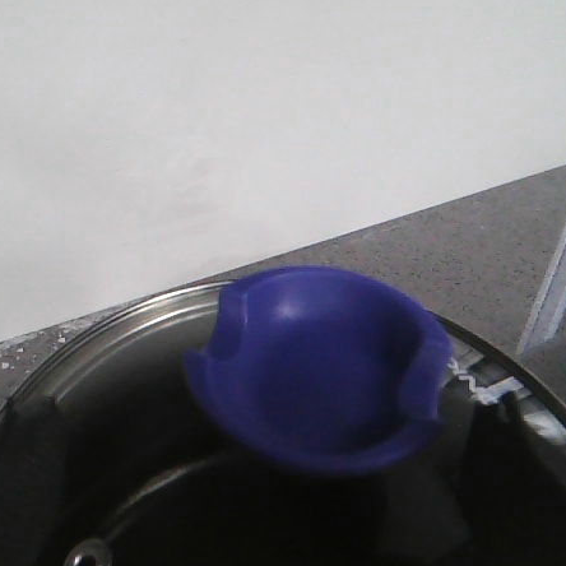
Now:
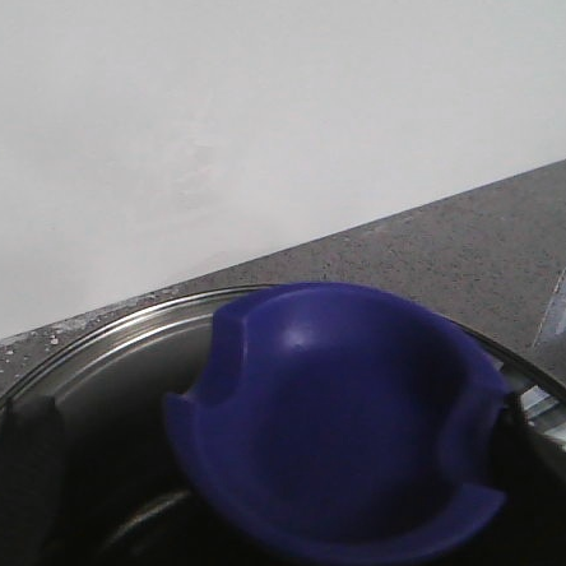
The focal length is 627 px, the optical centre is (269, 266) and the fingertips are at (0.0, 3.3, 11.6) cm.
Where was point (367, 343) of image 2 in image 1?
[343, 315]
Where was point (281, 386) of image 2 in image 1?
[273, 348]
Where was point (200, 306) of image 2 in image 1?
[201, 296]
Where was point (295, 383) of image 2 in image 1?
[285, 346]
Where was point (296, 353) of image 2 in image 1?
[286, 323]
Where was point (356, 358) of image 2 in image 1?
[334, 328]
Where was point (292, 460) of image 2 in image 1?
[281, 402]
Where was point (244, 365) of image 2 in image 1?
[244, 331]
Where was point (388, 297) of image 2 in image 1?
[363, 279]
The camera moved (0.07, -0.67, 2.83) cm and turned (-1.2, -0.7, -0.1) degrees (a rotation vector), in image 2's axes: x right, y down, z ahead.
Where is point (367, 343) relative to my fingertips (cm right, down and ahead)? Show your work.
Match in image 1: (343, 315)
Lens distortion: small
With the camera's turn undone = (343, 315) rotated by (1.2, 0.7, 0.1) degrees = (351, 302)
Parallax in y = 302 - 343 = -41 px
Pixels from centre = 302 - 266 = 36 px
Depth = (focal length * move down - pixels from centre * move ahead) / parallax = (627 * (-0.67) - 36 * 2.83) / (-41) = (-420.09 - 101.88) / (-41) = -521.97 / (-41) = 12.7 cm
Right of the camera = (x - centre x) * depth / focal length = (367 - 269) * 12.7 / 627 = 2.0 cm
Down from the camera = (y - centre y) * depth / focal length = (343 - 266) * 12.7 / 627 = 1.6 cm
From the fingertips = (right, down, depth) - fingertips = (2.0, 1.6, 12.7) - (0.0, 3.3, 11.6) = (2.0, -1.7, 1.1) cm
Would the fingertips close on that exact spot? no
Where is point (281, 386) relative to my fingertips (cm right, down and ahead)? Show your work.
Match in image 1: (273, 348)
Lens distortion: small
With the camera's turn undone = (273, 348) rotated by (1.2, 0.7, 0.1) degrees = (281, 335)
Parallax in y = 335 - 386 = -51 px
Pixels from centre = 335 - 266 = 69 px
Depth = (focal length * move down - pixels from centre * move ahead) / parallax = (627 * (-0.67) - 69 * 2.83) / (-51) = (-420.09 - 195.27) / (-51) = -615.36 / (-51) = 12.1 cm
Right of the camera = (x - centre x) * depth / focal length = (281 - 269) * 12.1 / 627 = 0.2 cm
Down from the camera = (y - centre y) * depth / focal length = (386 - 266) * 12.1 / 627 = 2.3 cm
From the fingertips = (right, down, depth) - fingertips = (0.2, 2.3, 12.1) - (0.0, 3.3, 11.6) = (0.2, -1.0, 0.5) cm
Would the fingertips close on that exact spot? maybe
